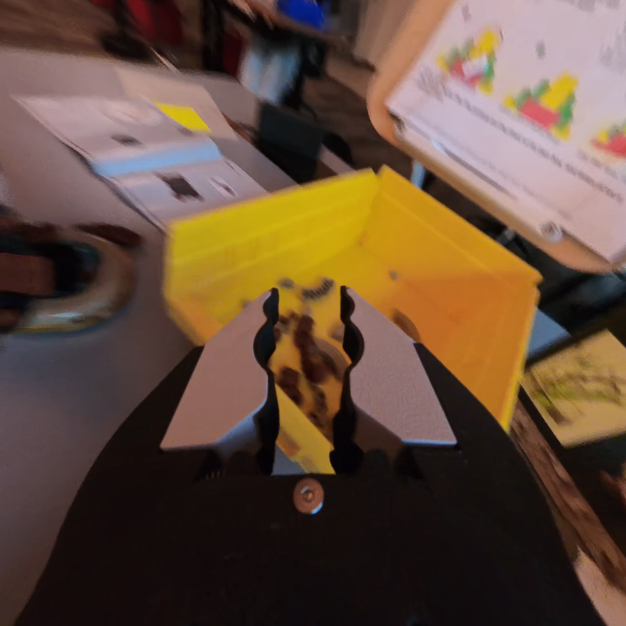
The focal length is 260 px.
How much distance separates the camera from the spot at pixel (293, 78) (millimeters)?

Somewhere near 2117 mm.

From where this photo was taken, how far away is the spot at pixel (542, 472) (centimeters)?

It's about 24.4 cm away.

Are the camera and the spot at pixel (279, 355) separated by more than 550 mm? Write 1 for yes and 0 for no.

0

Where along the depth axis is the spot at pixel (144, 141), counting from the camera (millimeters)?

370 mm from the camera.

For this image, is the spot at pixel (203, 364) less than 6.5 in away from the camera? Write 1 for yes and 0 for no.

1

